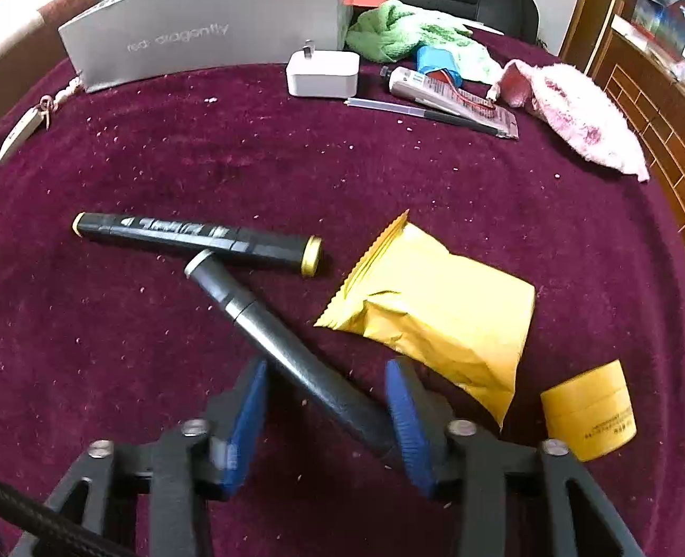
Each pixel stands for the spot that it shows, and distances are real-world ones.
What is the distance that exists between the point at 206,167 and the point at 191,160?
0.047 ft

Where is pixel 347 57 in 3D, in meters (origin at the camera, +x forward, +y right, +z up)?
(0.198, 0.006, 0.161)

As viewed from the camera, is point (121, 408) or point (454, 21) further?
point (454, 21)

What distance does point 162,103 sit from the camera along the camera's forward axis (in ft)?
0.692

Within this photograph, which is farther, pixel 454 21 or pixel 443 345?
pixel 454 21

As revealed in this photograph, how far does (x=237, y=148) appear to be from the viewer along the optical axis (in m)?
0.182

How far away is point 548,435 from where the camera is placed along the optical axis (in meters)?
0.108

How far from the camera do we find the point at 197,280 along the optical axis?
12.8 cm

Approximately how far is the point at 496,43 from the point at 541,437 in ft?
1.352

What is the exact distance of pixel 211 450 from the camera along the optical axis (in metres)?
0.068

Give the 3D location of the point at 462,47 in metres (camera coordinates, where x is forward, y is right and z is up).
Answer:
(0.240, 0.119, 0.222)

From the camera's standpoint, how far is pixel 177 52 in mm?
211

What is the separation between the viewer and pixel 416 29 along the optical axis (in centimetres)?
24.3

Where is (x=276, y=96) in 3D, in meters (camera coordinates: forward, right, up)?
(0.210, -0.047, 0.134)

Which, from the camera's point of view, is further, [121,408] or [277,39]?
[277,39]

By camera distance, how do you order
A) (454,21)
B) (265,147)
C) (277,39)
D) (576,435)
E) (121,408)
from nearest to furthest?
1. (576,435)
2. (121,408)
3. (265,147)
4. (277,39)
5. (454,21)

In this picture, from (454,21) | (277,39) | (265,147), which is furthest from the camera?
(454,21)

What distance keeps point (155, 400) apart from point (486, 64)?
34.6cm

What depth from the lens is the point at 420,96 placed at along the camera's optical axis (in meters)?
0.202

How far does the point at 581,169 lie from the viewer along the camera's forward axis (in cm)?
19.4

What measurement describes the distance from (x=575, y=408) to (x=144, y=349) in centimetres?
17.8

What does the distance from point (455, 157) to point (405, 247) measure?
93 mm

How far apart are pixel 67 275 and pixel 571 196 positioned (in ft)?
1.055
